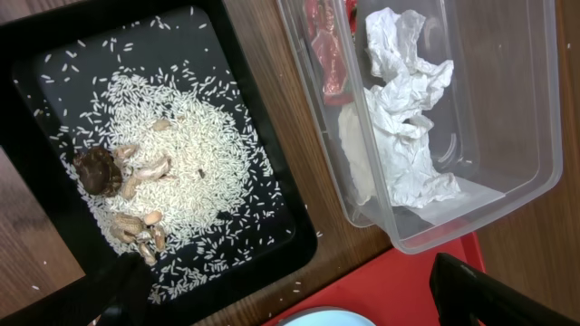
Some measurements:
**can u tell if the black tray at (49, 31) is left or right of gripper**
left

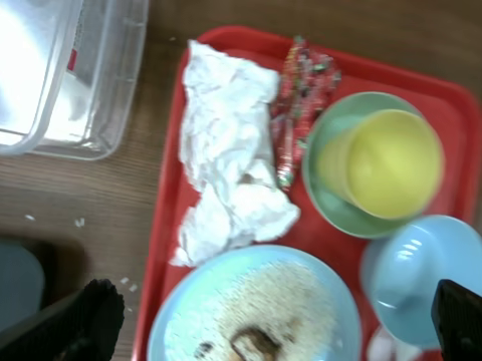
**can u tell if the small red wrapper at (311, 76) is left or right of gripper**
right

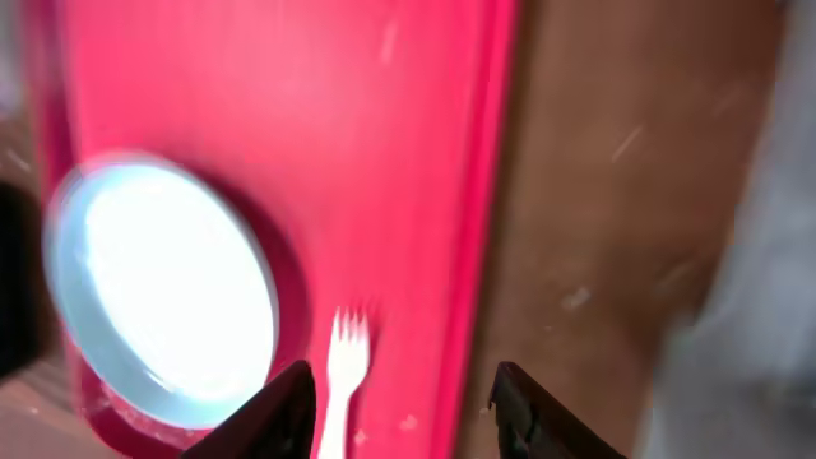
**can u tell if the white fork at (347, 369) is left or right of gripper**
left

